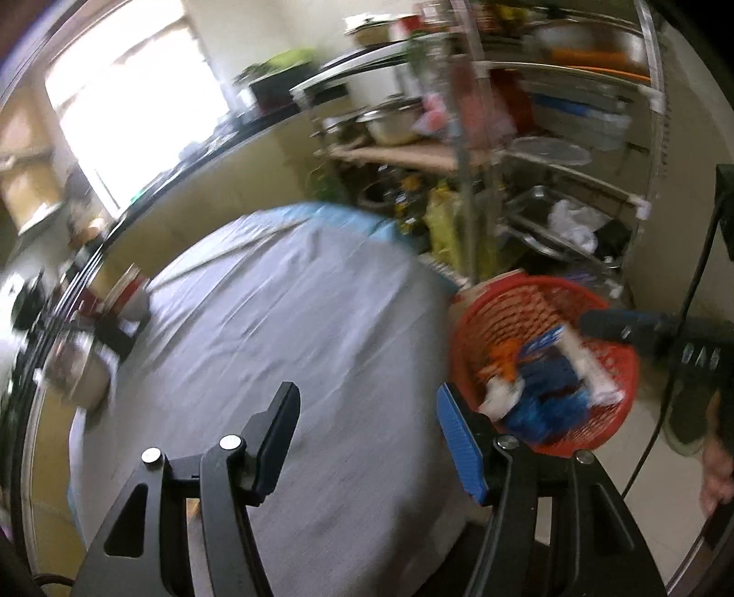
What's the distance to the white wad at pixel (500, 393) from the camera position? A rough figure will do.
Approximately 0.31 meters
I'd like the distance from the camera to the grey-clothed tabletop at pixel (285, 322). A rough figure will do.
Approximately 0.35 meters
